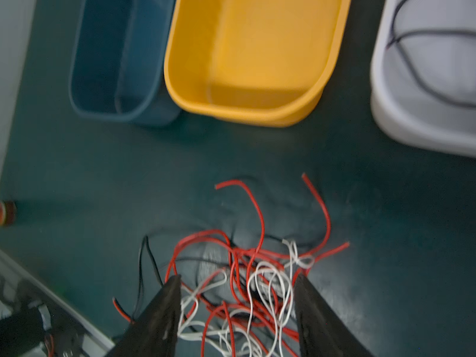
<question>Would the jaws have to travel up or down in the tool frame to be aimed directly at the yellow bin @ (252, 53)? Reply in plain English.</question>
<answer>In the gripper frame, the vertical direction toward the yellow bin @ (252, 53) is up.</answer>
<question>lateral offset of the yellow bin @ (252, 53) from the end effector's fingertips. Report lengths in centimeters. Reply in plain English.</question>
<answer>The left/right gap between the gripper fingers and the yellow bin @ (252, 53) measures 2.2 centimeters right.</answer>
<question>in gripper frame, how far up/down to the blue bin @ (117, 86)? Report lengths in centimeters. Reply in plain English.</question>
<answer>In the gripper frame, the vertical correction needed to align with the blue bin @ (117, 86) is 5.8 centimeters up.</answer>
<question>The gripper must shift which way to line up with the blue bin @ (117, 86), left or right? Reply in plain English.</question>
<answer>Compared with the jaws, the blue bin @ (117, 86) is off to the left.</answer>
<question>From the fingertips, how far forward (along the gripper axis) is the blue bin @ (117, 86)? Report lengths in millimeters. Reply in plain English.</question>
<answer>The blue bin @ (117, 86) lies ahead of the gripper tips, along the gripper axis, by 287 millimeters.</answer>
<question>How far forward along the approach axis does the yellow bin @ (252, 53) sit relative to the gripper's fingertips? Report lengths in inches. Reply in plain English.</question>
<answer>In the pointing direction, the distance still to close between the jaws and the yellow bin @ (252, 53) is 8.4 inches.</answer>
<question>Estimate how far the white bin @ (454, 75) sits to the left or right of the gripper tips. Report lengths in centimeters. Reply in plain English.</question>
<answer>The side offset from the fingertips to the white bin @ (454, 75) works out to 18.5 centimeters right.</answer>
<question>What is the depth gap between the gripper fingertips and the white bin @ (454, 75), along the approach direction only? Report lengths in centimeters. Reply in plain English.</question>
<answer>The gripper's remaining advance to be level with the white bin @ (454, 75) is 12.1 centimeters.</answer>
